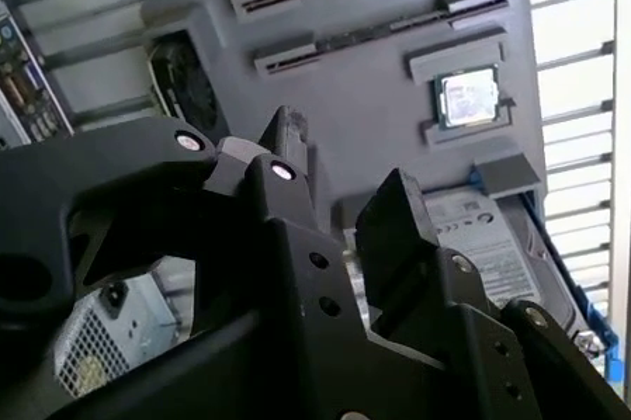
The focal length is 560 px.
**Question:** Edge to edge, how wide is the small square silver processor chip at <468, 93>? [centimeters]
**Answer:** about 3.4 centimeters

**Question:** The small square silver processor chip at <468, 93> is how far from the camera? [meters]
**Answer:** about 0.332 meters

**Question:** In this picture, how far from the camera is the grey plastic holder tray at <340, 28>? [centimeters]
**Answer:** about 32.3 centimeters

